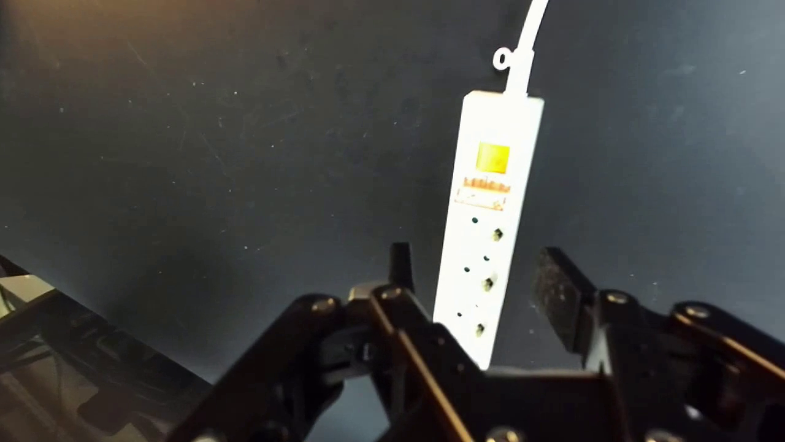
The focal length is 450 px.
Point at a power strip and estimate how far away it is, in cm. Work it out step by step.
Position in the image: (500, 115)
Endpoints: (453, 171), (526, 186)
Apparent size = √((526 − 453)² + (186 − 171)²) = 75 px
Physical size ≈ 5.6 cm
Distance = focal length × physical size ÷ apparent size = 450 × 5.6 ÷ 75 = 33.6 cm
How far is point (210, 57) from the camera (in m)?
0.406
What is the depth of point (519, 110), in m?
0.319
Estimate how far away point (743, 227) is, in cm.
30.5
